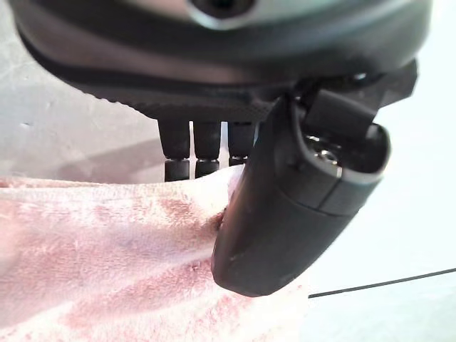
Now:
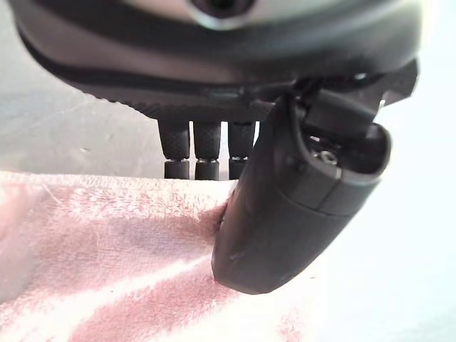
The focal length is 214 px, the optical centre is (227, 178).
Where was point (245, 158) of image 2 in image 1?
moved
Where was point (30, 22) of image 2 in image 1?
on the gripper
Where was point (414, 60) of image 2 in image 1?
on the gripper
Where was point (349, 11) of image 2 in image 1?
on the gripper
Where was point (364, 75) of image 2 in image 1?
on the gripper
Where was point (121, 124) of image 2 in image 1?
moved
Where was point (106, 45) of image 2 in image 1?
on the gripper
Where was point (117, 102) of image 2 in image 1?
on the gripper
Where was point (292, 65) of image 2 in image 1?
on the gripper
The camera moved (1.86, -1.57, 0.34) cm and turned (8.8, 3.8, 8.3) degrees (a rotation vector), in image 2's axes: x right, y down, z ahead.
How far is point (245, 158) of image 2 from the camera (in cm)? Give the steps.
Same point in image 1: it moved, so can't triangulate
Depth by eye ≈ 13.7 cm
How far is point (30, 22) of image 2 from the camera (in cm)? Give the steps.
Same point in image 1: it moves with the camera, so can't triangulate
Depth by eye ≈ 3.9 cm
